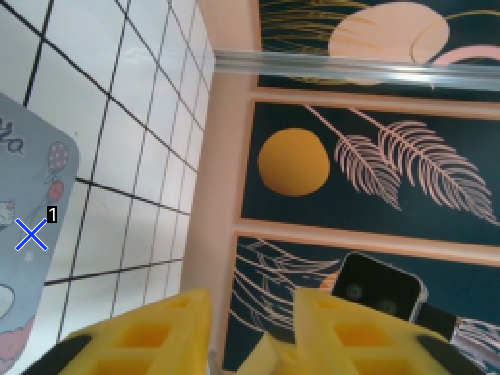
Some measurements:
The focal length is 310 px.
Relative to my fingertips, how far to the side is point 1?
That's 11.5 centimetres to the left.
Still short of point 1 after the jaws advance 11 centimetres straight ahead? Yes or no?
no
